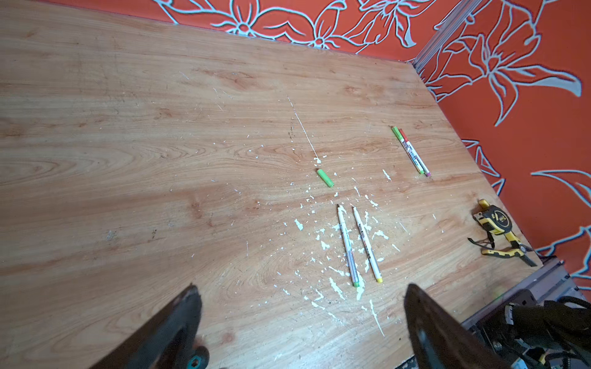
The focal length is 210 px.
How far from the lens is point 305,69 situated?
1.857 feet

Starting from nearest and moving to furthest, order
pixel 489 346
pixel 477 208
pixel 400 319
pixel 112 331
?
pixel 112 331, pixel 400 319, pixel 489 346, pixel 477 208

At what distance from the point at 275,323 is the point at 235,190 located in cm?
19.6

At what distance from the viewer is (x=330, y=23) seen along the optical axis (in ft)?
2.00

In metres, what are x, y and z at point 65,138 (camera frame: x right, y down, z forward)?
(-0.343, -0.053, 0.303)

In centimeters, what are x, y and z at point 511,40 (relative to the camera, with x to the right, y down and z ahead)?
(61.7, -37.4, 60.4)

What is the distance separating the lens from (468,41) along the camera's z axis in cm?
69.9

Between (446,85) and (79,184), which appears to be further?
(446,85)

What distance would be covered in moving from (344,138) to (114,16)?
545 millimetres

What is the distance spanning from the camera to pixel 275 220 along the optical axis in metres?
0.35

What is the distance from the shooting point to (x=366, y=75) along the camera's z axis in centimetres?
65.6

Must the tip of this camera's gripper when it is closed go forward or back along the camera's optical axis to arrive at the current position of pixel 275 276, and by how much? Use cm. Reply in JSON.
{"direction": "forward", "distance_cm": 22.1}

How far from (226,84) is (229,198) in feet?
0.81

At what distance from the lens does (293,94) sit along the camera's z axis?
505 mm

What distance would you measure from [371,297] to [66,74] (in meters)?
0.62

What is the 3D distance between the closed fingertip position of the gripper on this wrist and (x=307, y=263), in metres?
0.26

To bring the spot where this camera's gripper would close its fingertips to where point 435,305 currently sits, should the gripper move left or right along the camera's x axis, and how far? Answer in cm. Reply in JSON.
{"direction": "right", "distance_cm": 5.4}

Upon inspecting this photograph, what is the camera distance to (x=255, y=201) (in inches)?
14.02

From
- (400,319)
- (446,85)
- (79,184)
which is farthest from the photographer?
(446,85)

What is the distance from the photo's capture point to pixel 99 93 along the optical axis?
349 millimetres

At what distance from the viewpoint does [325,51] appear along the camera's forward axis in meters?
0.64

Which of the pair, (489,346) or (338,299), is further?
(489,346)

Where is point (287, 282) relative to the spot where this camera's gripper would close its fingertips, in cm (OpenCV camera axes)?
(-1.8, 10.0, 22.3)

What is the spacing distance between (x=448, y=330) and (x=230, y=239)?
29.4cm

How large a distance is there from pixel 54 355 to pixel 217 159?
0.28m

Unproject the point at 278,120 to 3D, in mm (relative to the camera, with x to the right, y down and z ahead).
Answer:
(-47, -117, 454)

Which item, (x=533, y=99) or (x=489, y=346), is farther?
(x=533, y=99)
